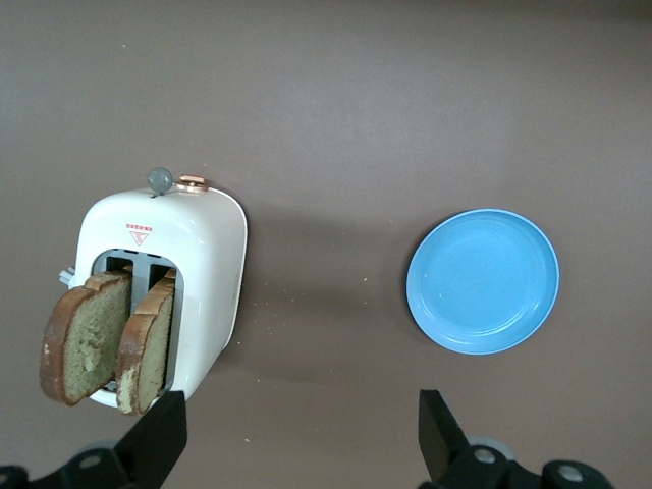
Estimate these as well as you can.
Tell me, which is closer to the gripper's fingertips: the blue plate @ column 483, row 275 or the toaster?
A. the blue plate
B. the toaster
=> B
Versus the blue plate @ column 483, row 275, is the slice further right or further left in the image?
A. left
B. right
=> A
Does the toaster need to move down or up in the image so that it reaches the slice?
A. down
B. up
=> A
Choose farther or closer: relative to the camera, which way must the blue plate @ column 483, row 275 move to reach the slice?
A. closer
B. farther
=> A
